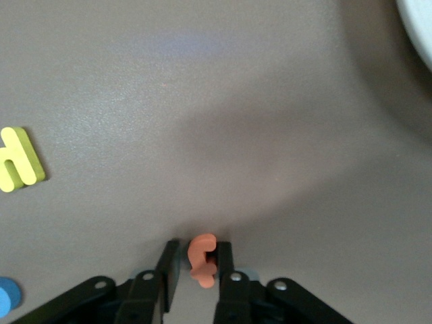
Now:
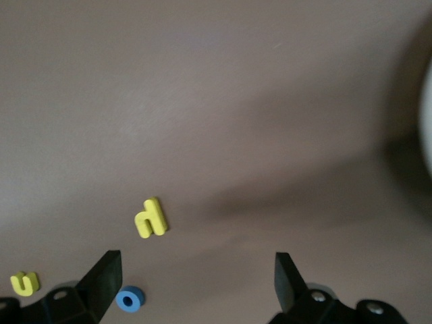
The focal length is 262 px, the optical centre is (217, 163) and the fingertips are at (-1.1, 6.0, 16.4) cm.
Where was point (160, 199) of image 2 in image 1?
[29, 130]
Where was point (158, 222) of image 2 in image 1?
[27, 164]
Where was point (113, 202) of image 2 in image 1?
out of view
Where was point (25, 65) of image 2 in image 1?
out of view
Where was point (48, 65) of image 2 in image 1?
out of view
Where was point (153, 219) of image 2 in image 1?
[19, 158]
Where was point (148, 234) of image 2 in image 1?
[12, 185]
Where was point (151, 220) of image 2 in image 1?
[16, 160]
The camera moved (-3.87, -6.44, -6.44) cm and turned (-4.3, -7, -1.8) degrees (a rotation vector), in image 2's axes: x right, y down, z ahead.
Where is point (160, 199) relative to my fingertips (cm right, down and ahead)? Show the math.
Match in image 1: (29, 130)
Lens distortion: small
Corrected for the turn = (29, 130) rotated by (4.3, 7, 1.8) degrees = (73, 108)
Parallax in y = 108 − 199 = -91 px
Pixels from centre = 108 − 163 = -55 px
Depth = (focal length × move down − pixels from centre × move ahead) / parallax = (262 × (-6.44) − (-55) × (-6.44)) / (-91) = (-1687.28 − 354.2) / (-91) = -2041.48 / (-91) = 22.4 cm
Right of the camera = (x − centre x) × depth / focal length = (160 − 217) × 22.4 / 262 = -4.9 cm
Down from the camera = (y − centre y) × depth / focal length = (199 − 163) × 22.4 / 262 = 3.1 cm
Offset = (right, down, depth) − fingertips = (-4.9, 3.1, 22.4) − (-1.1, 6.0, 16.4) = (-3.8, -2.9, 6.0) cm
Between the fingers? no
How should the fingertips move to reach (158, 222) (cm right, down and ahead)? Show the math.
Match in image 1: (27, 164)
Lens distortion: small
Corrected for the turn = (27, 164) rotated by (4.3, 7, 1.8) degrees = (72, 140)
Parallax in x = 72 − 158 = -86 px
Pixels from centre = 72 − 217 = -145 px
Depth = (focal length × move right − pixels from centre × move ahead) / parallax = (262 × (-3.87) − (-145) × (-6.44)) / (-86) = (-1013.94 − 933.8) / (-86) = -1947.74 / (-86) = 22.6 cm
Right of the camera = (x − centre x) × depth / focal length = (158 − 217) × 22.6 / 262 = -5.1 cm
Down from the camera = (y − centre y) × depth / focal length = (222 − 163) × 22.6 / 262 = 5.1 cm
Offset = (right, down, depth) − fingertips = (-5.1, 5.1, 22.6) − (-1.1, 6.0, 16.4) = (-4.0, -0.9, 6.2) cm
Between the fingers? no
